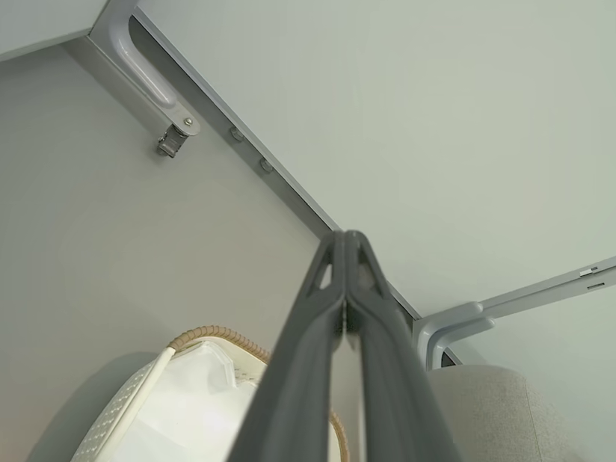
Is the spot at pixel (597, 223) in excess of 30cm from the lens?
yes
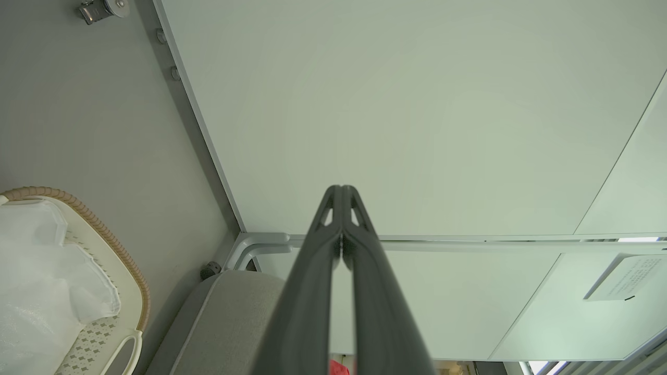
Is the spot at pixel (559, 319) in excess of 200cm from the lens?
no
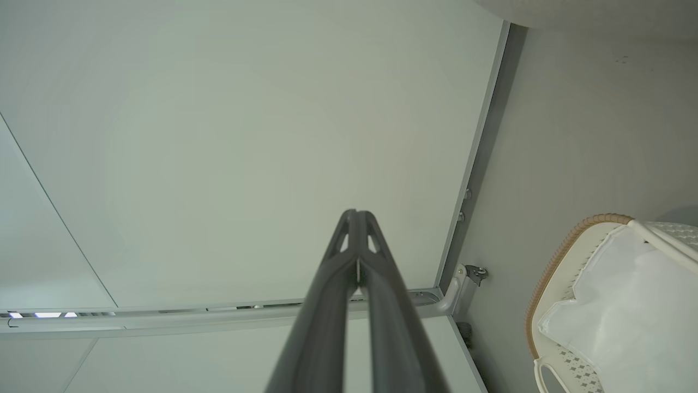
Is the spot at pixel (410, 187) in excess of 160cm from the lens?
no
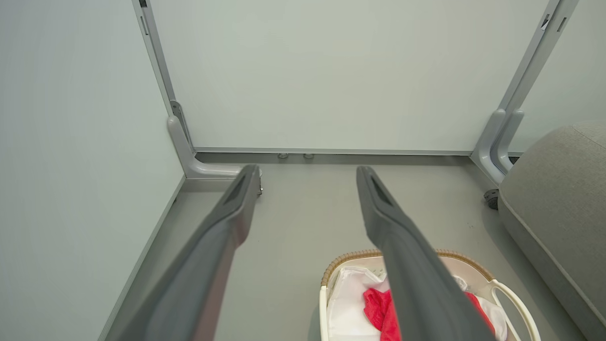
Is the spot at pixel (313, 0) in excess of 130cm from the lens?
no
